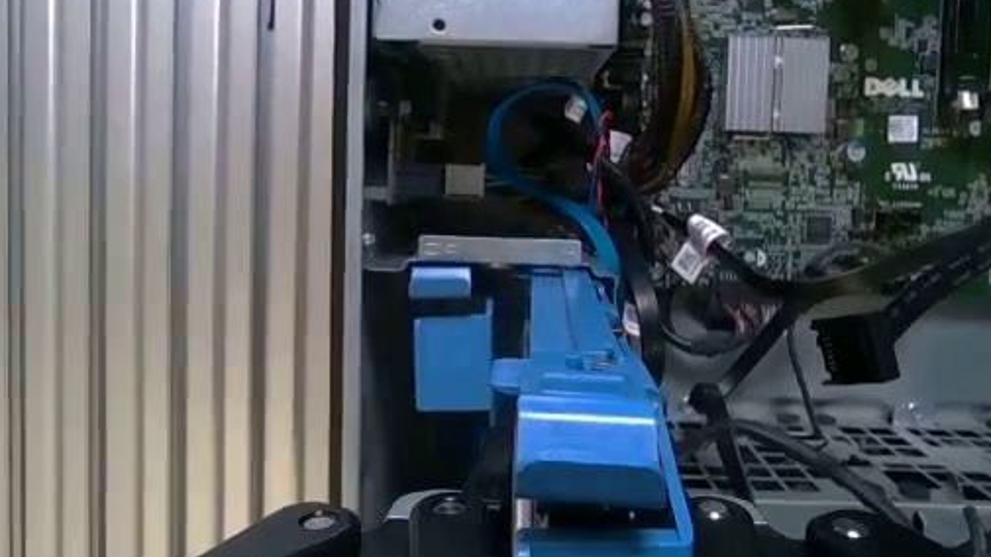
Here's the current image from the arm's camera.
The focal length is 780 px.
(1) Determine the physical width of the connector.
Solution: 0.014 meters
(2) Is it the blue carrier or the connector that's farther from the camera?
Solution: The connector
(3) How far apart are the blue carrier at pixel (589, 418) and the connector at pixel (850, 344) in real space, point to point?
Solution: 0.072 meters
